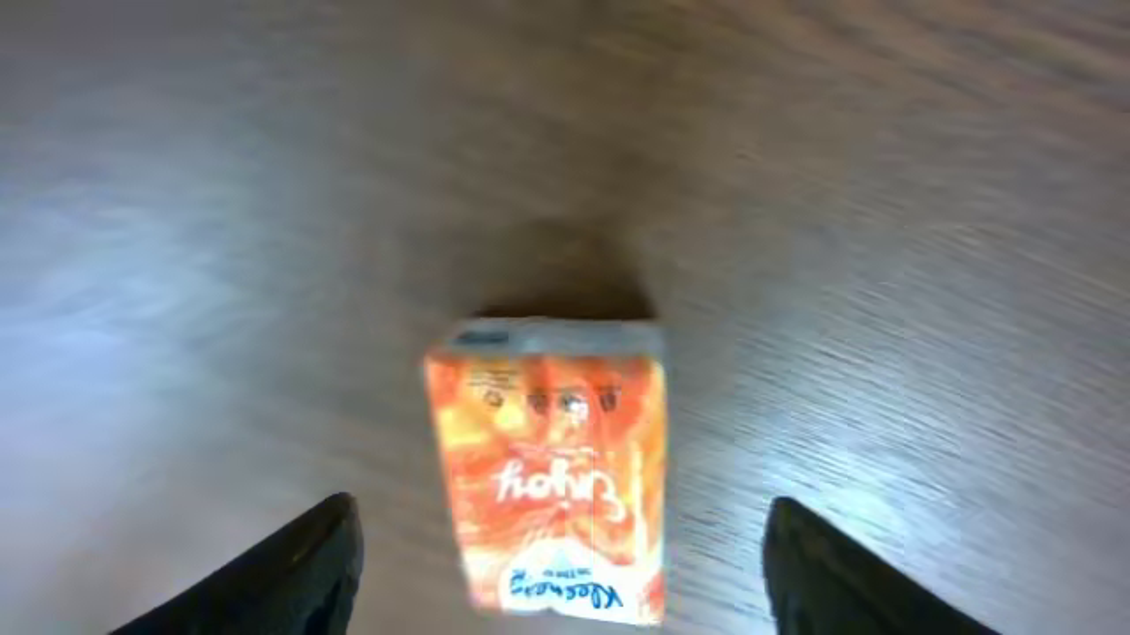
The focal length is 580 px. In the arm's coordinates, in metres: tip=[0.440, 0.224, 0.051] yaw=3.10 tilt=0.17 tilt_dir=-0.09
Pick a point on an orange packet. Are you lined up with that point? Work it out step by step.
Orange packet: pixel (548, 394)
Where the gripper would land: (578, 442)
Offset right in the image ≈ -0.006 m
Offset up in the image ≈ 0.011 m
Image right, in the arm's axes = (cos(yaw), sin(yaw)) = (cos(3.10), sin(3.10)) = (-0.999, 0.042)
Image up, in the arm's axes = (-sin(yaw), cos(yaw)) = (-0.042, -0.999)
Move = offset right × image right + offset up × image up = -0.006 × (-0.999, 0.042) + 0.011 × (-0.042, -0.999) = (0.006, -0.011) m
Goal = tip + move = (0.440, 0.224) + (0.006, -0.011) = (0.446, 0.213) m
Distance to move = √(0.006² + (-0.011)²) = 0.013 m
Lined up (within 0.02 m)? 0.013 < 0.02, so yes
